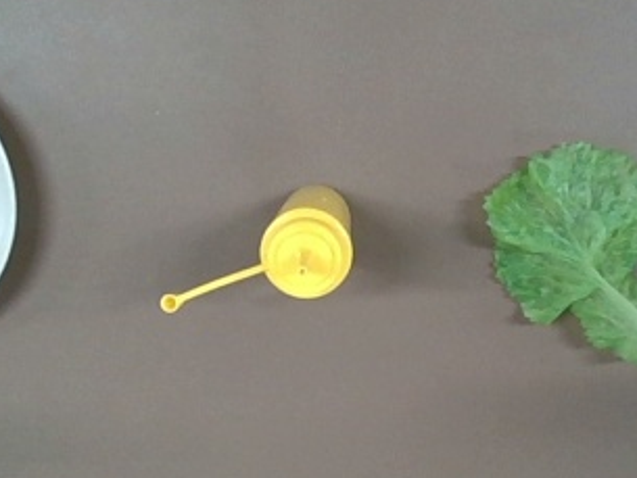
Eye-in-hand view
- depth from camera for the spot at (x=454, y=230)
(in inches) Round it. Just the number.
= 22
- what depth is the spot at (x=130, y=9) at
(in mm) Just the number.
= 543
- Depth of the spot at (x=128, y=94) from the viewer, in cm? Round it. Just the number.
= 55
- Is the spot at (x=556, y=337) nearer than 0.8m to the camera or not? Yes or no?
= Yes
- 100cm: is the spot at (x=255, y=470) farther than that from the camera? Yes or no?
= No
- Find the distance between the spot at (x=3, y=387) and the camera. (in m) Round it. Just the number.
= 0.59
